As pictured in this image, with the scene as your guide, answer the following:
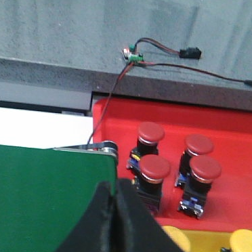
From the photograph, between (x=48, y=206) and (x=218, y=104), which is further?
(x=218, y=104)

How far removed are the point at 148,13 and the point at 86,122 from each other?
1.176ft

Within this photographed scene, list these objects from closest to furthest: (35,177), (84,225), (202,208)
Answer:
(84,225)
(35,177)
(202,208)

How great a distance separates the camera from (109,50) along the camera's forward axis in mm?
586

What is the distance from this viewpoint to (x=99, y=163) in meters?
0.395

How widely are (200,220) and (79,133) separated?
23.3 cm

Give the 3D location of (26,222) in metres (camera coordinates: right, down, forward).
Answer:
(-0.095, 0.091, 0.317)

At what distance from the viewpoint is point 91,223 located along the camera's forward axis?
0.278 ft

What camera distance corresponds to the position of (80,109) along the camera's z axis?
1.943 feet

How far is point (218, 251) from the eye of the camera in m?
0.401

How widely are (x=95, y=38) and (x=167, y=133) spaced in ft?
0.734

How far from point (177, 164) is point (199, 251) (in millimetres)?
146

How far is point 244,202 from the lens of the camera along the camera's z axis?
1.562 ft

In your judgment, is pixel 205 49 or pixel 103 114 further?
pixel 205 49

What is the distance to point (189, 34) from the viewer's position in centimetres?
71.8

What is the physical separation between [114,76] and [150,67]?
0.068 meters

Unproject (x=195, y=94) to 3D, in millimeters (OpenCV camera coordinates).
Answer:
(115, -52, 550)

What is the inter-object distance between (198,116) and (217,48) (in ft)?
0.571

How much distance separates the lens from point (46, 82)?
21.08 inches

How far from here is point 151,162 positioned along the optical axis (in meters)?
0.397

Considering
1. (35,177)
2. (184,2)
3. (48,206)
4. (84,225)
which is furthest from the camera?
(184,2)

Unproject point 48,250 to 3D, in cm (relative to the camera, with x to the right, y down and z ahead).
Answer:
(-6.8, 11.1, 29.7)
